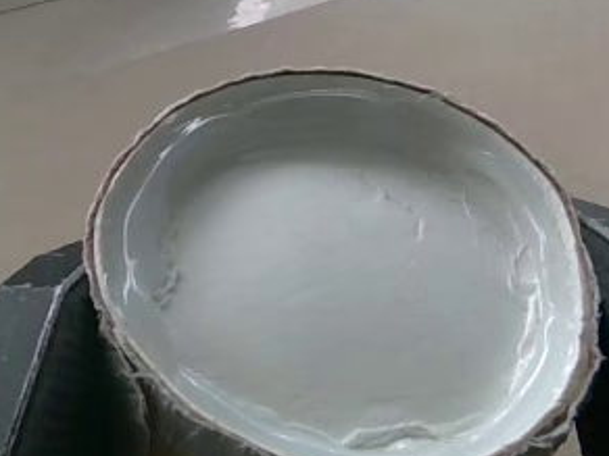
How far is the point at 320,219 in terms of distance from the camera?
0.09m

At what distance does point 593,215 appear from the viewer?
9.5 centimetres

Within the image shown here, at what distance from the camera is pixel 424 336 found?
0.264ft

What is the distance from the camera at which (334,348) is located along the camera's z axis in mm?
78

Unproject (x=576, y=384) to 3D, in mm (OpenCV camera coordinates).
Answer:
(24, 14, 76)

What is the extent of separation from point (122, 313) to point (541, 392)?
0.04 metres

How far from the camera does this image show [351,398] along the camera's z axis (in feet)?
0.25

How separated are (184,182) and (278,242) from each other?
1.2 centimetres

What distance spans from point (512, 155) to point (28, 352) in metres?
0.06

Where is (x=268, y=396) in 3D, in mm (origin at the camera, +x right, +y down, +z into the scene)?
(-3, 15, 73)

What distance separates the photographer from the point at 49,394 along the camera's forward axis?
7.1cm

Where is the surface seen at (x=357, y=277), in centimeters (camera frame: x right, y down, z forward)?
(0.5, 0.5, 8.4)

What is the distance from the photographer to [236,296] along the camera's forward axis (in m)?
0.08

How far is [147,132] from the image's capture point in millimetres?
88

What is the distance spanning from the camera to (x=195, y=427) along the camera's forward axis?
7.0 centimetres
